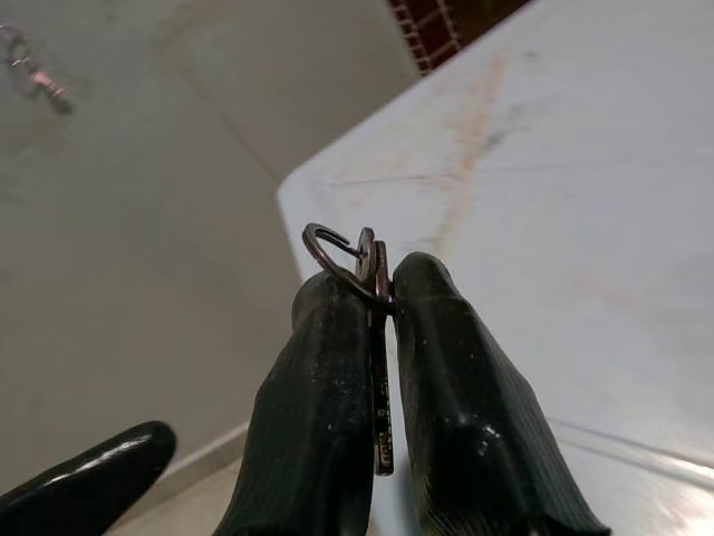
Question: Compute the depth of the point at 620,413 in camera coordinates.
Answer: Around 5 inches.

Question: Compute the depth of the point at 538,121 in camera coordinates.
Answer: Around 9 inches.

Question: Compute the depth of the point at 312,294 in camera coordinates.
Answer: Around 3 inches.

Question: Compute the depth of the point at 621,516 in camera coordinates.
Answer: Around 4 inches.

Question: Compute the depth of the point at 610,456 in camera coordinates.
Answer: Around 5 inches.

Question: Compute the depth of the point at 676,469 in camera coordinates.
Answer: Around 4 inches.

